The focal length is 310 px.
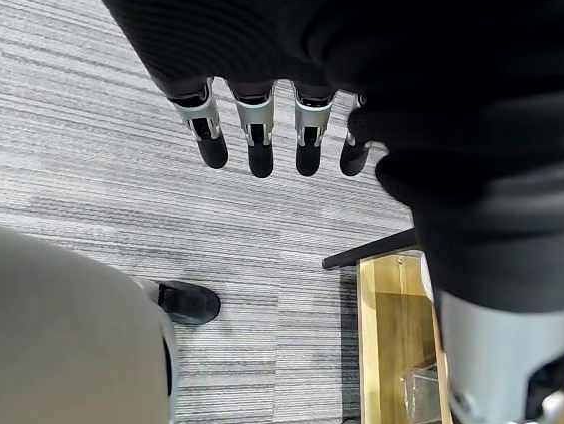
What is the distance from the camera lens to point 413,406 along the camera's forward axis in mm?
542

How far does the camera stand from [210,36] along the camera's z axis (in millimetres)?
79

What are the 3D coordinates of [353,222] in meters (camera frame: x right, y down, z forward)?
(0.169, 0.025, 0.747)

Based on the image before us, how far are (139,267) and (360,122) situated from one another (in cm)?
56.1

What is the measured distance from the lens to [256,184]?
26.88 inches

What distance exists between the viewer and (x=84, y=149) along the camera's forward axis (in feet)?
1.90

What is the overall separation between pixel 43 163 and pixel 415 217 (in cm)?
65.9

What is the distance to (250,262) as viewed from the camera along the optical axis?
2.046ft

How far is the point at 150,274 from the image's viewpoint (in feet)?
1.80

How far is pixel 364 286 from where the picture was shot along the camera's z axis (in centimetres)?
59.2

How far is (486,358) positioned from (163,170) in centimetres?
63.0

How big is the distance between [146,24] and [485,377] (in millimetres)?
108

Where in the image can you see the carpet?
(70,157)

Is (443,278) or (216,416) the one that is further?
(216,416)

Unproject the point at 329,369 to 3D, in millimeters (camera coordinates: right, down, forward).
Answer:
(96, 322, 620)

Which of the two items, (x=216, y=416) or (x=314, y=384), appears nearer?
(x=216, y=416)

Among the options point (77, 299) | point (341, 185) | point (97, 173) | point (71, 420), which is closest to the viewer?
point (71, 420)

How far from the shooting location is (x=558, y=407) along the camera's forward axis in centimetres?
6.1
